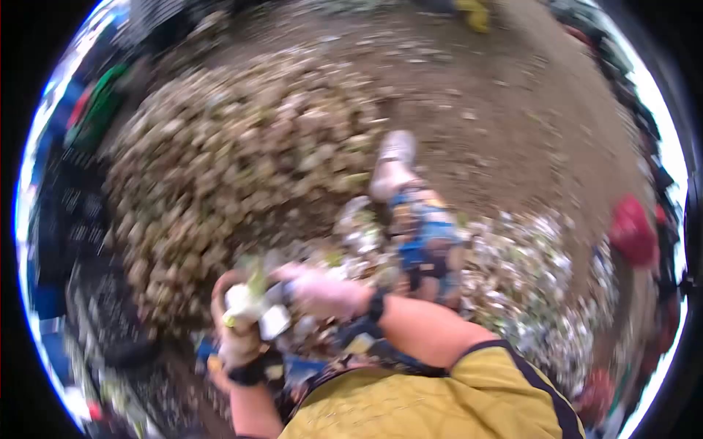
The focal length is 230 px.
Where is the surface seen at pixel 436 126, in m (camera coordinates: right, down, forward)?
(0.264, -0.352, 0.680)

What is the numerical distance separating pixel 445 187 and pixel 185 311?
3.062 feet

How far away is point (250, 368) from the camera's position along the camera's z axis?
0.854ft

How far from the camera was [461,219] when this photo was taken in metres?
0.68

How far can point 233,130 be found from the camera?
1.567 feet

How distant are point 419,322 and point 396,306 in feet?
0.12

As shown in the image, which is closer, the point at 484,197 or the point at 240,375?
the point at 240,375

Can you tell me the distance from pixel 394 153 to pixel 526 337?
0.78 m

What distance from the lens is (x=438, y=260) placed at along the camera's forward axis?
0.30m

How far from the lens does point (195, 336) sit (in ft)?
1.77

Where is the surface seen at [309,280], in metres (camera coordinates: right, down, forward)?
(-0.056, 0.059, 0.245)

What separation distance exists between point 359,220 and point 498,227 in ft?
1.56

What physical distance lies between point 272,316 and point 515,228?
78.7cm

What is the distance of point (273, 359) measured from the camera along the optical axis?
27.5 cm

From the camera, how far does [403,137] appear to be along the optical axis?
2.061ft

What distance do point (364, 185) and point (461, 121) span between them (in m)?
0.44

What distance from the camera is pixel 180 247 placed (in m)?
0.50

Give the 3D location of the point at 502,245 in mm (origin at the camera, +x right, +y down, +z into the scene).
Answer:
(480, 56, 641)

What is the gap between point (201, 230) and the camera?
54.6 cm
